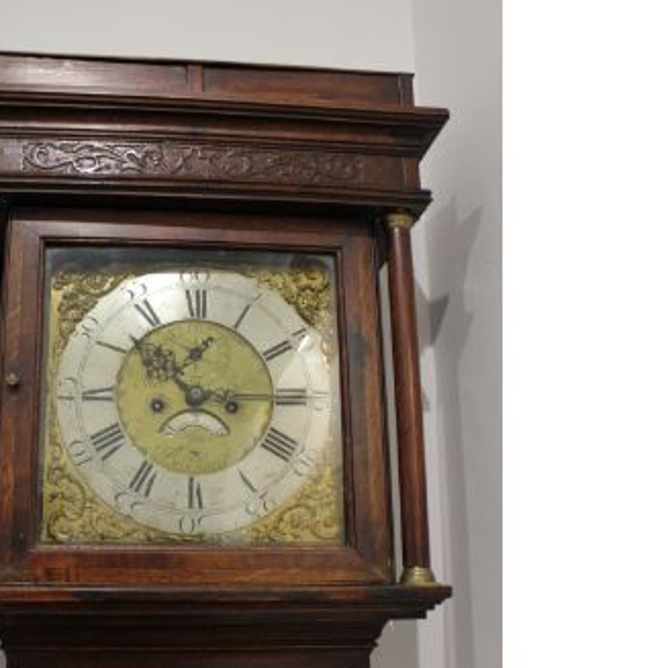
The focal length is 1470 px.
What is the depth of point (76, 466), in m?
1.52
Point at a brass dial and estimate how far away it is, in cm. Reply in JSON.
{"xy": [195, 397], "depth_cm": 154.9}
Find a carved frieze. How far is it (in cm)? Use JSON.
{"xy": [193, 160], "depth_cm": 156.9}
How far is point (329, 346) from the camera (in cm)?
157.7
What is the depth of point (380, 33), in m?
1.96
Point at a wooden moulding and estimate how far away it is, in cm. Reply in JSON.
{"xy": [186, 133], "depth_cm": 157.0}
